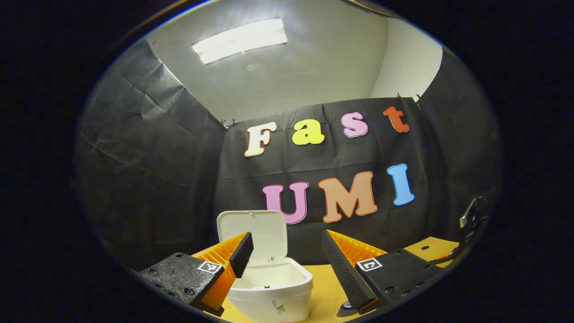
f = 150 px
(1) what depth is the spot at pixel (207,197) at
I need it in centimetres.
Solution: around 92.8 centimeters
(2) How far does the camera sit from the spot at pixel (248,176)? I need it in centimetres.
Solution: around 106.8 centimeters
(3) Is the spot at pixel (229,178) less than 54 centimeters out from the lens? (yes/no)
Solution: no
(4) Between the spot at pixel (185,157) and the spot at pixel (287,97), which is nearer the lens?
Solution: the spot at pixel (185,157)
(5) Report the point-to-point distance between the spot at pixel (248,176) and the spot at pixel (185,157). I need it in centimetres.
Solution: around 50.2 centimeters
